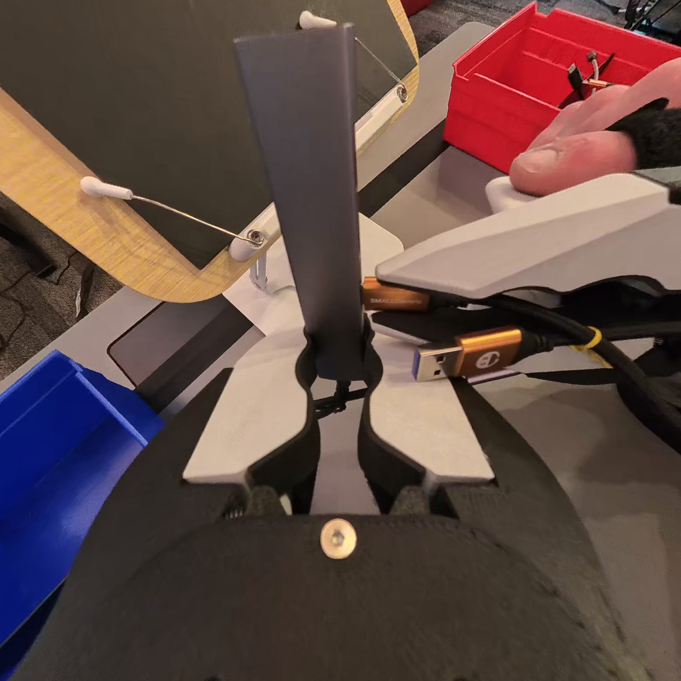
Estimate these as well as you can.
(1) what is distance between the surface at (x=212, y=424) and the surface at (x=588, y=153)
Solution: ~0.131 metres.
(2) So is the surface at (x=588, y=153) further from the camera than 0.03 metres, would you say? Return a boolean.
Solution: True
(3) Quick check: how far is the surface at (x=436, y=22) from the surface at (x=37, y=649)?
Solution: ~3.056 metres.
